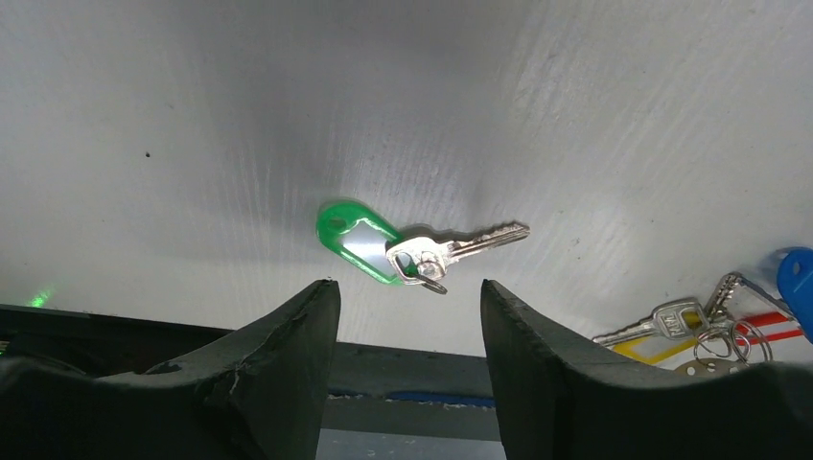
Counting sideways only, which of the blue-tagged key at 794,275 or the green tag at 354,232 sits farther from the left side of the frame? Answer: the blue-tagged key
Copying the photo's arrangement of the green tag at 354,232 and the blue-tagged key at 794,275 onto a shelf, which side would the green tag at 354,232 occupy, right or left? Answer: left
